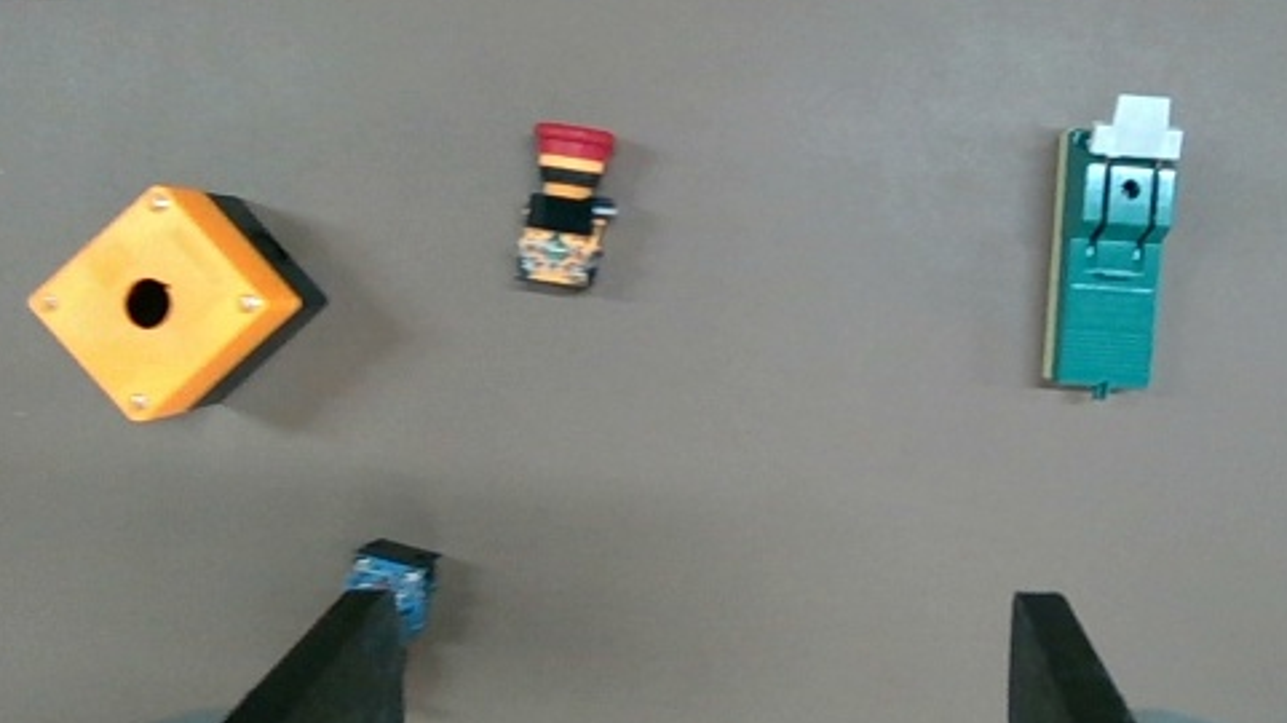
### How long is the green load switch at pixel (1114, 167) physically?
13.9cm

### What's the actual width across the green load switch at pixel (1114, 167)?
4.8cm

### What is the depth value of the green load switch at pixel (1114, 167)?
45.9cm

